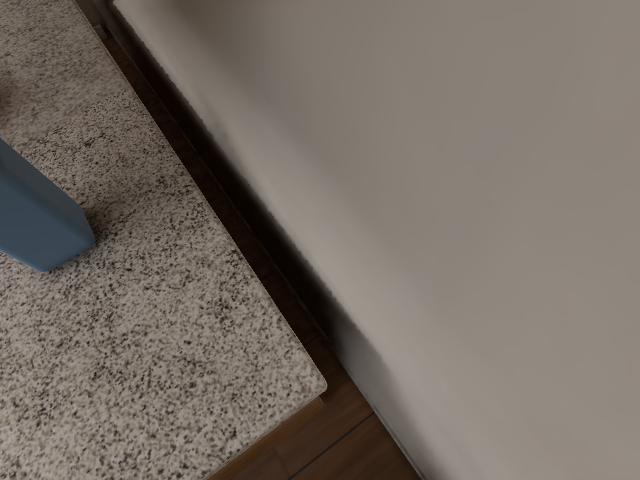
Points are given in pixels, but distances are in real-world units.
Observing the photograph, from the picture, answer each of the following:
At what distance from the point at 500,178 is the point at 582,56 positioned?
73 millimetres

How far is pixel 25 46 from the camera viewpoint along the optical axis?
1.297 m

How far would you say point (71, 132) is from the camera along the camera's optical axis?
108.2cm

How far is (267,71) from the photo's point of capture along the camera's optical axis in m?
0.409

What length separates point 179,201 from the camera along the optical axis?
3.072ft

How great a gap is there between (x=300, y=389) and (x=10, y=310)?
667mm

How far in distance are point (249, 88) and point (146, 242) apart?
53.4cm

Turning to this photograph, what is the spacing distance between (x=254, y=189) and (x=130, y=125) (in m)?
0.412

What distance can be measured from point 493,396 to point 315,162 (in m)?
0.307

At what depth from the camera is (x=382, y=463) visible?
146.7 cm

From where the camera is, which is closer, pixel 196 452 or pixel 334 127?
pixel 334 127

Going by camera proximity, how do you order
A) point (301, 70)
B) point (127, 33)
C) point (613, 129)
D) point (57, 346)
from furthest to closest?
1. point (127, 33)
2. point (57, 346)
3. point (301, 70)
4. point (613, 129)

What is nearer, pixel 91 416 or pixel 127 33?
pixel 91 416

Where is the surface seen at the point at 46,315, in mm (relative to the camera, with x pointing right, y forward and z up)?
(-591, 825, -163)

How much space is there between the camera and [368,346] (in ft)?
2.769

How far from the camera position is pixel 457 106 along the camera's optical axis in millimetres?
194

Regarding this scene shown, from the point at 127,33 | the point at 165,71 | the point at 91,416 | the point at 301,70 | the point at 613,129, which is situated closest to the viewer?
the point at 613,129

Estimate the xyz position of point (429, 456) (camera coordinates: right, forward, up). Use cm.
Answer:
(28.3, 98.5, -55.9)

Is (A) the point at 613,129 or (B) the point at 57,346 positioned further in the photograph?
(B) the point at 57,346

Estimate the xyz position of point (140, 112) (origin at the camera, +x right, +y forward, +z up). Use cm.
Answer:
(-51.5, 109.6, 36.6)

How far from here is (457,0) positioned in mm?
159

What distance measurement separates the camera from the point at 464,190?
228 mm

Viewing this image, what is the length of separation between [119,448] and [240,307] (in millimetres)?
325
